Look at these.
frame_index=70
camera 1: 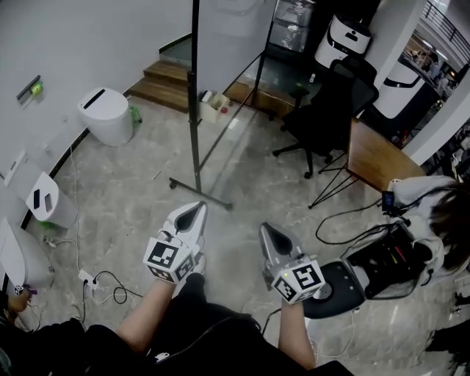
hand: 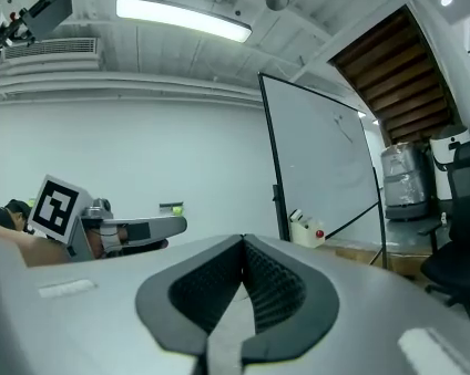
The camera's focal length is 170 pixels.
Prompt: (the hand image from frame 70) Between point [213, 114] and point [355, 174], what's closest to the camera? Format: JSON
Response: {"value": "point [355, 174]"}

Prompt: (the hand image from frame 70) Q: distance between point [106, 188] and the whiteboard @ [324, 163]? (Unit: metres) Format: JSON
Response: {"value_m": 2.30}

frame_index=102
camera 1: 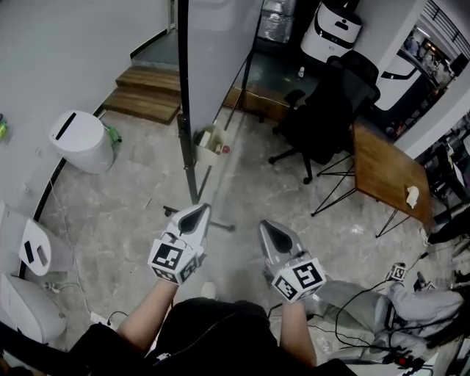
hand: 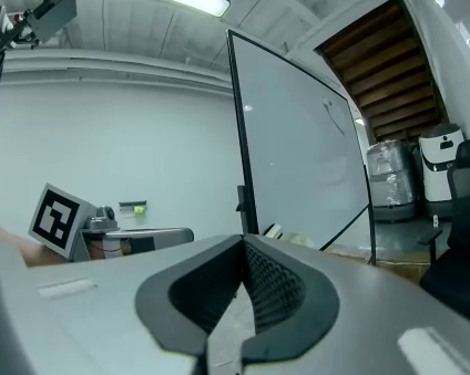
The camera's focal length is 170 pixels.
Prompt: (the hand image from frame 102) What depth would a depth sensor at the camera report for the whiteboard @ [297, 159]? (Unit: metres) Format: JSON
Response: {"value_m": 0.59}

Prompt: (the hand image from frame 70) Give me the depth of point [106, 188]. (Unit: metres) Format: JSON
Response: {"value_m": 1.82}

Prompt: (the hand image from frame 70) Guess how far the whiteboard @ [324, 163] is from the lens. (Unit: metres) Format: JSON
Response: {"value_m": 0.85}

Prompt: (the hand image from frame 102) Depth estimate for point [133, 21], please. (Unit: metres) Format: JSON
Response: {"value_m": 1.05}

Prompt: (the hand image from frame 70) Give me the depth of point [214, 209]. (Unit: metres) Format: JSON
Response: {"value_m": 2.30}

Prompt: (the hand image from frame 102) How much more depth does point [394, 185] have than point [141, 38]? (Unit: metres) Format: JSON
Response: {"value_m": 0.33}

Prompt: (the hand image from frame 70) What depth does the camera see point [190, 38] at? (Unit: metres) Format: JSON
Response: {"value_m": 1.40}

